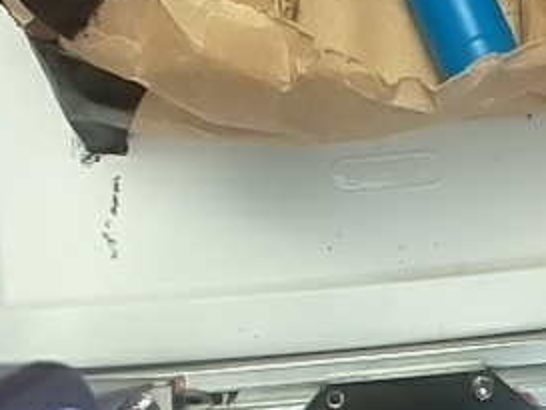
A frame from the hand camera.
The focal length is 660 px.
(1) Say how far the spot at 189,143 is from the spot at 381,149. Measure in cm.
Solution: 8.4 cm
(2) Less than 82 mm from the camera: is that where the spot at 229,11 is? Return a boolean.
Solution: false
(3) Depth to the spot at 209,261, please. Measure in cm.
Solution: 29.2 cm
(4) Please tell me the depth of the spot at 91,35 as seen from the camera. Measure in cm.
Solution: 18.2 cm
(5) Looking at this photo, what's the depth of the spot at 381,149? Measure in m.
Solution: 0.285 m
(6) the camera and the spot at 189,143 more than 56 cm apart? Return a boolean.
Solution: false
